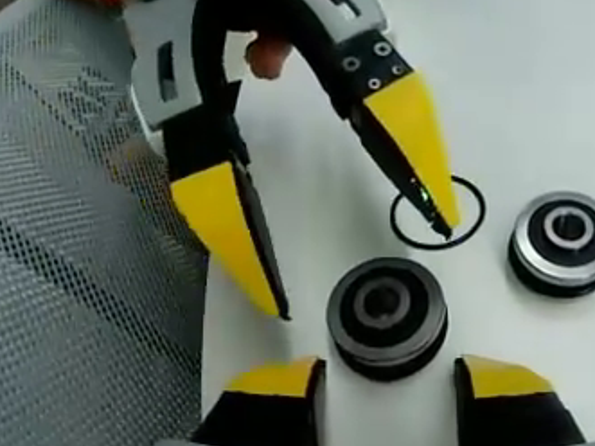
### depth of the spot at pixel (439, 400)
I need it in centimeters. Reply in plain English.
From where the picture was taken, the spot at pixel (439, 400) is about 11.5 cm away.

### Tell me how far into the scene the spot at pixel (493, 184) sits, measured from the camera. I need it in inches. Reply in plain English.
From the viewpoint of this photo, the spot at pixel (493, 184) is 6.4 in away.

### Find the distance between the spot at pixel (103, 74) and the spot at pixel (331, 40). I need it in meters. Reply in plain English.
Measured in 3D, the distance from the spot at pixel (103, 74) to the spot at pixel (331, 40) is 0.194 m.

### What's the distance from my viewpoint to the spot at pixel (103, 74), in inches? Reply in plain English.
From where the picture was taken, the spot at pixel (103, 74) is about 9.0 in away.

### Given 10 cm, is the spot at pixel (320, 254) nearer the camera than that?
No

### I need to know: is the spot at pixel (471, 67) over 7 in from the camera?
Yes

